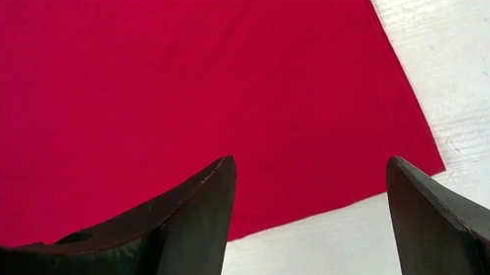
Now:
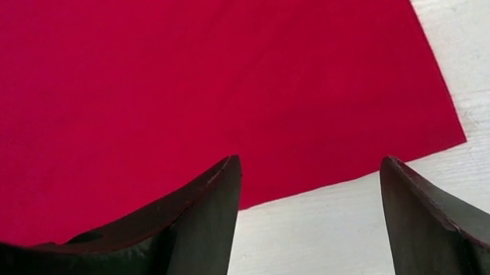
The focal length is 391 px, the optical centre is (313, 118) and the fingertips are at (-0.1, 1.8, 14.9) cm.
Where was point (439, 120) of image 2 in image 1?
[420, 148]
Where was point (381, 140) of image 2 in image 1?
[367, 169]
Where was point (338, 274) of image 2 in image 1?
out of view
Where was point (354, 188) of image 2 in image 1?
[345, 215]
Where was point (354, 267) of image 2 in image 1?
out of view
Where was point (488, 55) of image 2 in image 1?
[464, 88]
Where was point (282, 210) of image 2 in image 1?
[277, 238]
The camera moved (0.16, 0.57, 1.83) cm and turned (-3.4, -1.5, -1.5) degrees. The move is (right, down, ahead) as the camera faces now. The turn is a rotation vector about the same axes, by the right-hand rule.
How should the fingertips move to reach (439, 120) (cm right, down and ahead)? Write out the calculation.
Same point in image 1: (420, 148)
Lens distortion: small
Without the rotation = (420, 148) rotated by (3.4, 1.5, 1.5) degrees = (430, 128)
Shift in x = 430 − 439 = -9 px, too small to triangulate
Depth ≈ 24.3 cm
Right of the camera = (x − centre x) × depth / focal length = (439 − 313) × 24.3 / 391 = 7.8 cm
Down from the camera = (y − centre y) × depth / focal length = (120 − 118) × 24.3 / 391 = 0.1 cm
From the fingertips = (right, down, depth) − fingertips = (7.8, 0.1, 24.3) − (-0.1, 1.8, 14.9) = (7.9, -1.7, 9.4) cm
Would closing now pinch that exact spot? no
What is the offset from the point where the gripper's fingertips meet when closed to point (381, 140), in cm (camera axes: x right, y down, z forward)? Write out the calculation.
Same point in image 1: (367, 169)
Lens distortion: small
Without the rotation = (367, 169) rotated by (3.4, 1.5, 1.5) degrees = (376, 147)
Shift in y = 147 − 140 = 7 px, too small to triangulate
Depth ≈ 25.1 cm
Right of the camera = (x − centre x) × depth / focal length = (381 − 313) × 25.1 / 391 = 4.4 cm
Down from the camera = (y − centre y) × depth / focal length = (140 − 118) × 25.1 / 391 = 1.4 cm
From the fingertips = (right, down, depth) − fingertips = (4.4, 1.4, 25.1) − (-0.1, 1.8, 14.9) = (4.5, -0.4, 10.2) cm
Would closing now pinch that exact spot? no
